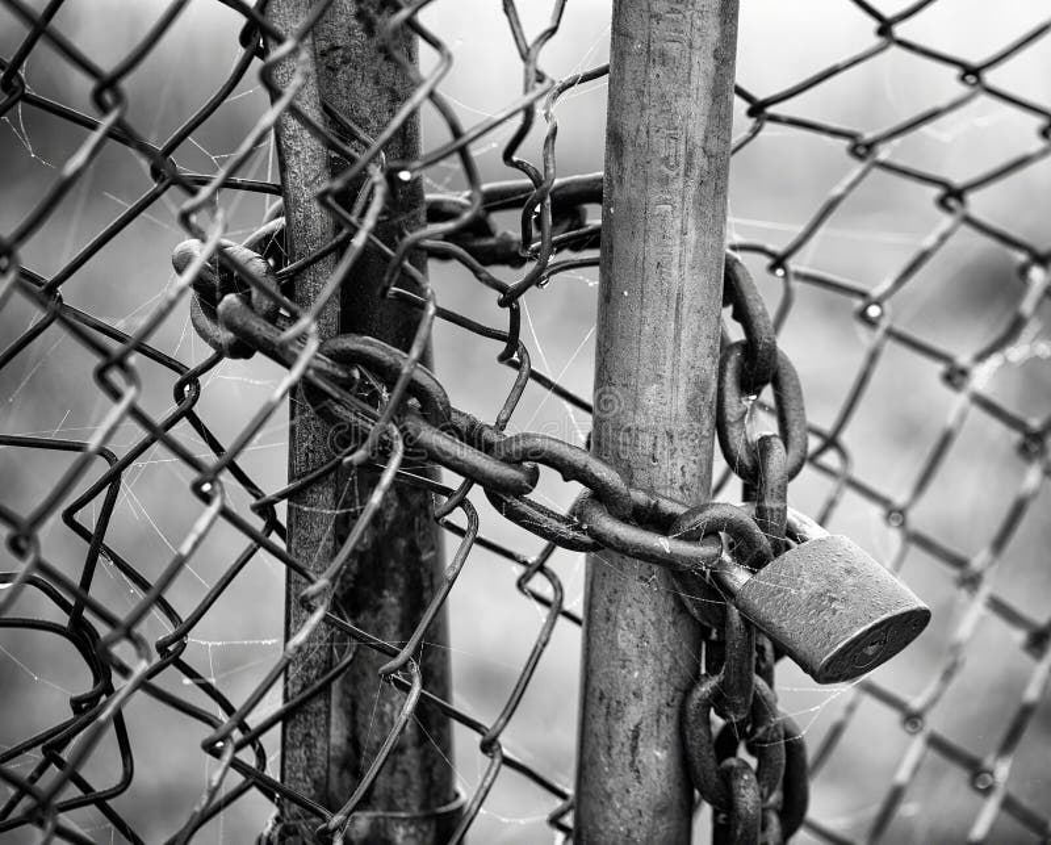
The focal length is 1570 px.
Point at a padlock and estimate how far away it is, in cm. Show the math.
Pixel: (827, 603)
Edge pixels: (682, 527), (913, 638)
Size in the image = √((913 - 682)² + (638 - 527)²) = 256 px
Physical size ≈ 7.7 cm
Distance = focal length · physical size / size in the image = 1570 · 7.7 / 256 = 47.2 cm
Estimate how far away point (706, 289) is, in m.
0.492
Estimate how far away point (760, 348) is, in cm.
50.9
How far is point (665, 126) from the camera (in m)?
0.480
